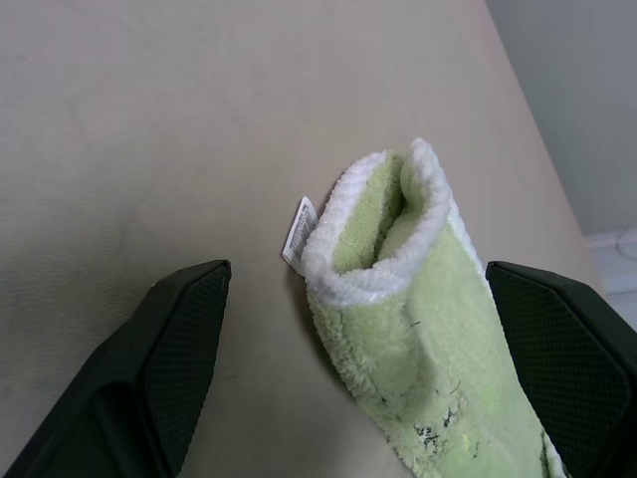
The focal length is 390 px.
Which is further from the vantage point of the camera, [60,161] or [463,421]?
[463,421]

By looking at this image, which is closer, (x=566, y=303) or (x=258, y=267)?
(x=566, y=303)

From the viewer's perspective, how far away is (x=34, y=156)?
0.077 meters

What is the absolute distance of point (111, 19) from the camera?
0.096 meters

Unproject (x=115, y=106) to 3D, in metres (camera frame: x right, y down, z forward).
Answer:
(-0.048, -0.032, 0.092)

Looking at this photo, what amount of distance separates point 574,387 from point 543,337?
1.1 centimetres

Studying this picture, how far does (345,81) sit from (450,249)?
87 mm

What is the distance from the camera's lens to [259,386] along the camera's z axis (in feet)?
0.330

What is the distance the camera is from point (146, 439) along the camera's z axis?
0.060m

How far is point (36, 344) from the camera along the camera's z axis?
0.235ft

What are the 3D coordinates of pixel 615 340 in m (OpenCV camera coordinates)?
(0.048, 0.016, 0.062)

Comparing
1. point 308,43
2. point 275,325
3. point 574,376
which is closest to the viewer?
point 574,376

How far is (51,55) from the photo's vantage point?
0.277 feet

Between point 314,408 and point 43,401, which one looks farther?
point 314,408

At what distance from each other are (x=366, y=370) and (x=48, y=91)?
10.2cm

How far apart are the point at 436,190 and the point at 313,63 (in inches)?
2.79

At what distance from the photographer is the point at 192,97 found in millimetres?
108

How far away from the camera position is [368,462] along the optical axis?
12.8cm

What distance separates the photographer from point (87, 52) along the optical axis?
89mm

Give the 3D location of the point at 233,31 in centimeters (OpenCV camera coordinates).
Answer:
(-2.7, -6.7, 12.5)

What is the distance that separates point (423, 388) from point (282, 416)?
0.048 metres

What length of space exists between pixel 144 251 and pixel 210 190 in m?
0.025

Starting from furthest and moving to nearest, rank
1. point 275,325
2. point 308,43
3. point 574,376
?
1. point 308,43
2. point 275,325
3. point 574,376
